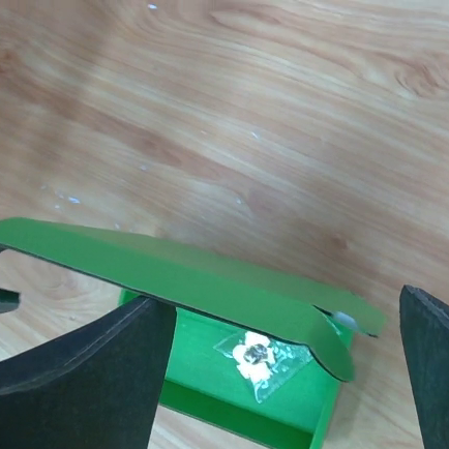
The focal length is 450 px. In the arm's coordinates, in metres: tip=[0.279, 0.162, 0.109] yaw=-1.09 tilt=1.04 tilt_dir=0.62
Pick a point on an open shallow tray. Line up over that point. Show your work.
Open shallow tray: pixel (214, 391)
Where the gripper would land: (301, 301)
Offset right in the image ≈ -0.060 m
Offset up in the image ≈ -0.049 m
Image right, in the arm's axes = (cos(yaw), sin(yaw)) = (cos(-1.09), sin(-1.09)) = (0.462, -0.887)
Image up, in the arm's axes = (-sin(yaw), cos(yaw)) = (0.887, 0.462)
Move = offset right · image right + offset up · image up = -0.060 · (0.462, -0.887) + (-0.049) · (0.887, 0.462) = (-0.071, 0.031) m
New position = tip + move = (0.279, 0.162) + (-0.071, 0.031) = (0.208, 0.193) m
Distance to move = √((-0.071)² + 0.031²) = 0.077 m
Lined up already (within 0.02 m)? 0.077 ≥ 0.02, so no
